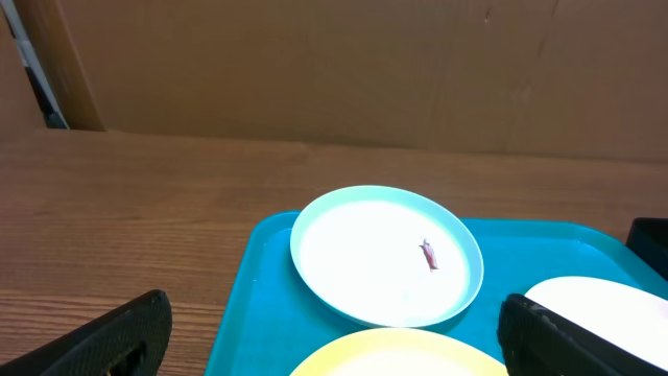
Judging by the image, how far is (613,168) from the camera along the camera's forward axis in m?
0.578

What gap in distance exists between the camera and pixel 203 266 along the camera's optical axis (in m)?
0.335

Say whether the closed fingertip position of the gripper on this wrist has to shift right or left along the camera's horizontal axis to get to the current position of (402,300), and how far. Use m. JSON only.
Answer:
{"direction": "right", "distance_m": 0.060}

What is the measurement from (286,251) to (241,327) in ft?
0.322

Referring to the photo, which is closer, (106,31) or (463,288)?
(463,288)

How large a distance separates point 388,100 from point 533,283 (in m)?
0.361

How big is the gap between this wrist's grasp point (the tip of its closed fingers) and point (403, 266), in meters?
0.254

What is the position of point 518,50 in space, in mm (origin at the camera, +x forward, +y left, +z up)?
(523, -283, 215)

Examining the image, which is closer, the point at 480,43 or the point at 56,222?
the point at 56,222

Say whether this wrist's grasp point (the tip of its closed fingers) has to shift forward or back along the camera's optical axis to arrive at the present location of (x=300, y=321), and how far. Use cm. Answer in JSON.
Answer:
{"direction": "forward", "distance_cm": 18.8}

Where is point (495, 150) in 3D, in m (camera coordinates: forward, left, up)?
(0.619, -0.292, 0.070)

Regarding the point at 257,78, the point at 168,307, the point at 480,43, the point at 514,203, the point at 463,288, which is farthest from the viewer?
the point at 257,78

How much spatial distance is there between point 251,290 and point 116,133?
0.484m

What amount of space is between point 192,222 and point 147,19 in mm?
379

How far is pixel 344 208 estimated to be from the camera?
0.390 m

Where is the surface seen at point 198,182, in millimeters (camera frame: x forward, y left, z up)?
(476, 193, 10)

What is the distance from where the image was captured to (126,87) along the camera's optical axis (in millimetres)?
620

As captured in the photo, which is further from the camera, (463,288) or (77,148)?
(77,148)

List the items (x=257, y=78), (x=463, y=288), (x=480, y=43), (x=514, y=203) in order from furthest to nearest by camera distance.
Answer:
1. (x=257, y=78)
2. (x=480, y=43)
3. (x=514, y=203)
4. (x=463, y=288)

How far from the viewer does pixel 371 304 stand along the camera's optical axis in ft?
0.977

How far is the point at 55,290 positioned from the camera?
11.82 inches

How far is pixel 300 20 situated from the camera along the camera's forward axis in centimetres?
51.9

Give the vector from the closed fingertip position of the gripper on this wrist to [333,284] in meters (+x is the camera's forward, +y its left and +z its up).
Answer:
(0.219, 0.002, -0.055)

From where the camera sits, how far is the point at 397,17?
19.90 inches

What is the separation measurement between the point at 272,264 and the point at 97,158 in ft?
1.251

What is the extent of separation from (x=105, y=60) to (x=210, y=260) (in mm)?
484

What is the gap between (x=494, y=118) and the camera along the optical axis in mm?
585
